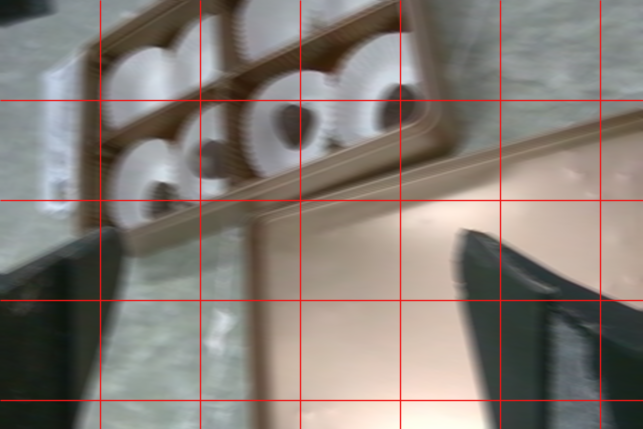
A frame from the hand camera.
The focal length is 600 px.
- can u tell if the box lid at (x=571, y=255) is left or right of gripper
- right
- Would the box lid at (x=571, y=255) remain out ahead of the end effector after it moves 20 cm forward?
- no
